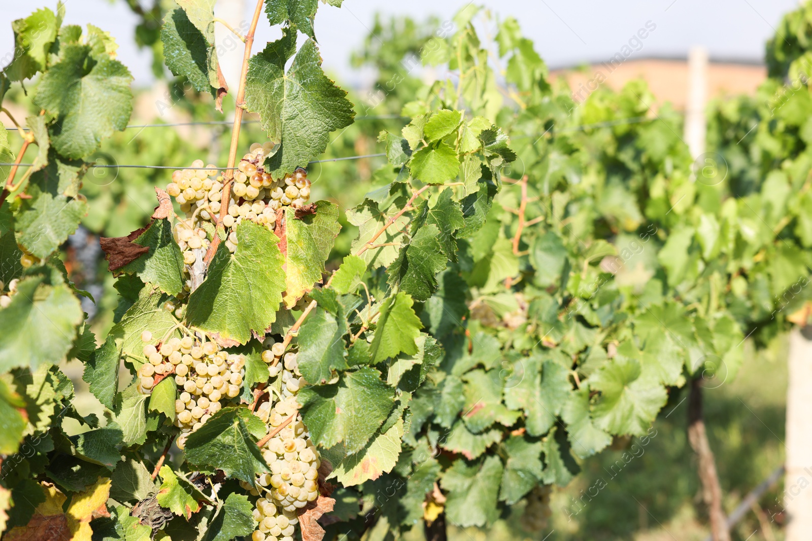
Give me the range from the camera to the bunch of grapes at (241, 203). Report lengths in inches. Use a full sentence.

Measured from the camera, the bunch of grapes at (241, 203) is 31.2 in away.

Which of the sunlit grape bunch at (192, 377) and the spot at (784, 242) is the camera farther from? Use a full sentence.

Checking the sunlit grape bunch at (192, 377) against the spot at (784, 242), the farther from the camera turns out to be the spot at (784, 242).

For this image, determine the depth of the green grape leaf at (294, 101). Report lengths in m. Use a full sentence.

The z-distance from the camera to the green grape leaf at (294, 101) is 0.755 m.

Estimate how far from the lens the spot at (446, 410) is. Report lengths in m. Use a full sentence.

Seen from the camera, the spot at (446, 410) lies at a depth of 1.000 m.

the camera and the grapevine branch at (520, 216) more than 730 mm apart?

yes

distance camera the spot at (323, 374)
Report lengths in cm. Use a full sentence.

From the viewpoint of this photo, the spot at (323, 374) is 71.1 cm away.

